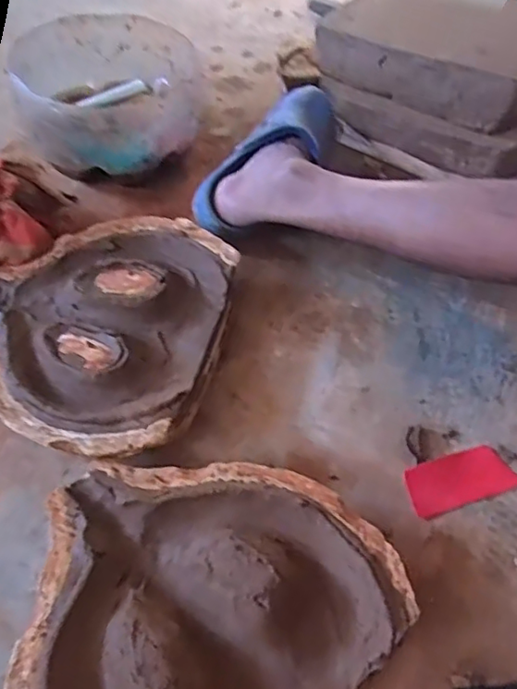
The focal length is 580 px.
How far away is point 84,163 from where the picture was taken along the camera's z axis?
2.359 feet

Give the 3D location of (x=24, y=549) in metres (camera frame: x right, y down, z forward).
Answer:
(-0.194, 0.170, 0.485)

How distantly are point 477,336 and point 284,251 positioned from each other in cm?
24.5

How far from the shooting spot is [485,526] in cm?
51.4

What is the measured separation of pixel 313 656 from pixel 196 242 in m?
0.404

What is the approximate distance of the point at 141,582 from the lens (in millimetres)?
442

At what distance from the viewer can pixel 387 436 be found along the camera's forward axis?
1.864 feet

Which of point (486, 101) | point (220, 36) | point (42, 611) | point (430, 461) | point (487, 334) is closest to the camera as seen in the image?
point (42, 611)

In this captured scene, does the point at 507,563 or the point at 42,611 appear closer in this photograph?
the point at 42,611

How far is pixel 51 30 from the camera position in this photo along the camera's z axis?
2.591 feet

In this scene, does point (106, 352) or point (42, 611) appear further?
point (106, 352)

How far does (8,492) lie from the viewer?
51.8 cm

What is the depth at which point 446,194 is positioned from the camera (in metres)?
0.568

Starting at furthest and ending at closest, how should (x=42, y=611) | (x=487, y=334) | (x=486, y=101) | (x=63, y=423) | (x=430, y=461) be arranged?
1. (x=486, y=101)
2. (x=487, y=334)
3. (x=430, y=461)
4. (x=63, y=423)
5. (x=42, y=611)

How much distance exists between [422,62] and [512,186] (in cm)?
28.9

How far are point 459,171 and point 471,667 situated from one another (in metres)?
0.610

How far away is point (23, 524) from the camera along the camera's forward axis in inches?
19.67

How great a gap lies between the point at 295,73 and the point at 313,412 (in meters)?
0.556

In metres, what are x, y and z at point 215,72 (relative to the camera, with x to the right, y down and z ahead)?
(-0.072, -0.448, 0.957)

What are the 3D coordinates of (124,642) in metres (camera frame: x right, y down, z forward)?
(-0.089, 0.198, 0.390)

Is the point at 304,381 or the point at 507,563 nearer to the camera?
the point at 507,563

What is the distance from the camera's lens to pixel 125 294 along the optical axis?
0.582 metres

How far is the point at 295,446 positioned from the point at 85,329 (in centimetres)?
23.0
